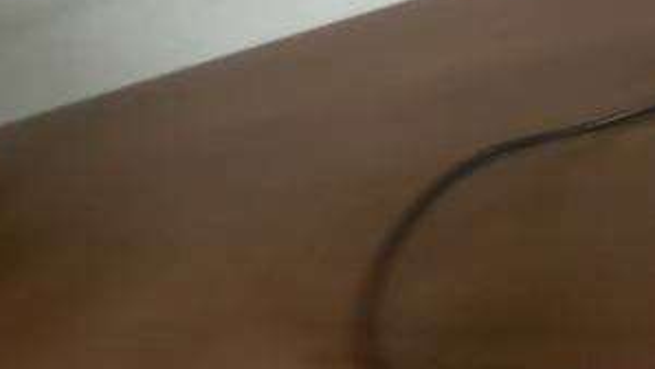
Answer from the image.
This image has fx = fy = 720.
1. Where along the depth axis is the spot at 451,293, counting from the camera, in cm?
I'd say 35.0 cm.
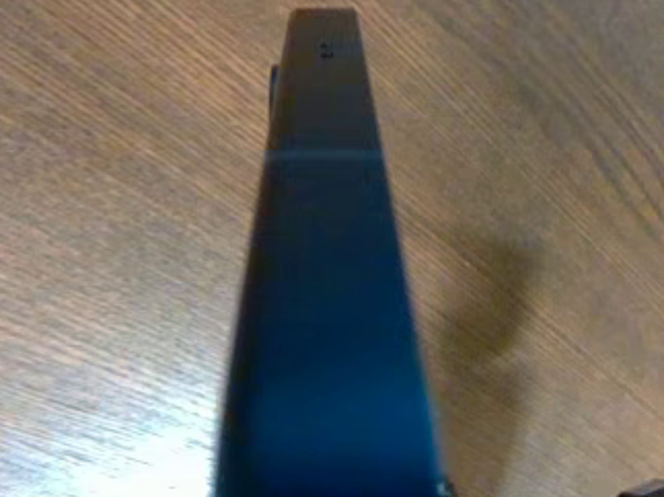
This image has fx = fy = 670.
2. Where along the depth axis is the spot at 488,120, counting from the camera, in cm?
I'd say 26.9 cm.
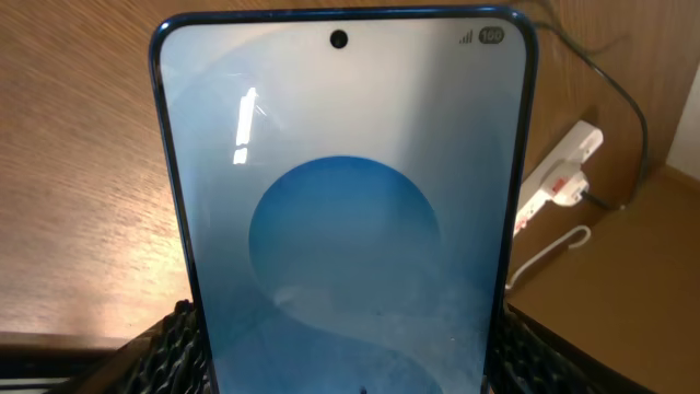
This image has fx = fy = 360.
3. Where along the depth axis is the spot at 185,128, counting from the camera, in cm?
I'd say 7.5 cm.
